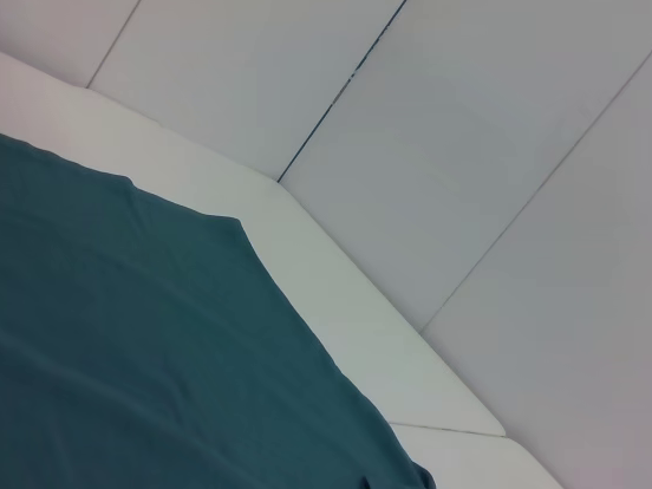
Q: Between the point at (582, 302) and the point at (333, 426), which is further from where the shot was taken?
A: The point at (582, 302).
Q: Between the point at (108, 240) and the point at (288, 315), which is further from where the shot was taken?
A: The point at (288, 315).
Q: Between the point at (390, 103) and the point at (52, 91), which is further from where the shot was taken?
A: The point at (390, 103).
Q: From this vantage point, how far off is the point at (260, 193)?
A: 1120 millimeters.
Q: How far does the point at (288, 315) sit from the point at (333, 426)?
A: 172 millimeters.
